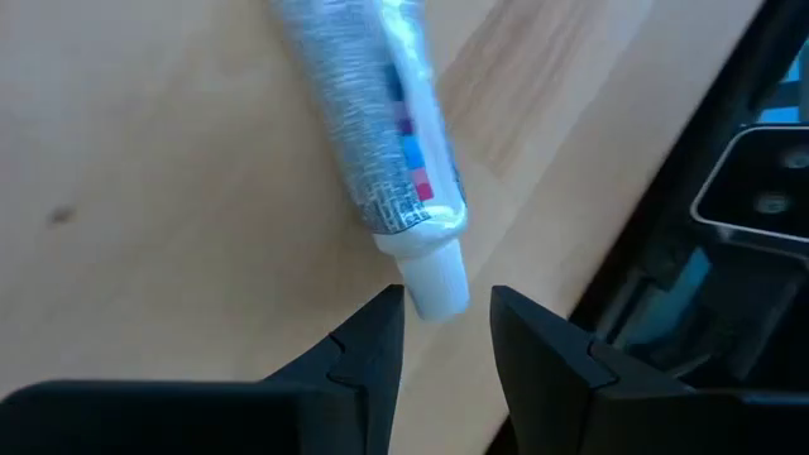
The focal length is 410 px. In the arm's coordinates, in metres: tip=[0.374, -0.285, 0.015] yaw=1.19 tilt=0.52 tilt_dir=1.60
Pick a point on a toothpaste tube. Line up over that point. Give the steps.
Toothpaste tube: pixel (379, 127)
Where the gripper would land: (446, 302)
Offset right in the image ≈ -0.018 m
Offset up in the image ≈ 0.045 m
Image right, in the arm's axes = (cos(yaw), sin(yaw)) = (cos(1.19), sin(1.19)) = (0.372, 0.928)
Image up, in the arm's axes = (-sin(yaw), cos(yaw)) = (-0.928, 0.372)
Move = offset right × image right + offset up × image up = -0.018 × (0.372, 0.928) + 0.045 × (-0.928, 0.372) = (-0.048, 0.000) m
Goal = tip + move = (0.374, -0.285) + (-0.048, 0.000) = (0.326, -0.285) m
Distance to move = √((-0.048)² + 0.000²) = 0.048 m
Lined up before moving (within 0.02 m)? 0.048 ≥ 0.02, so no
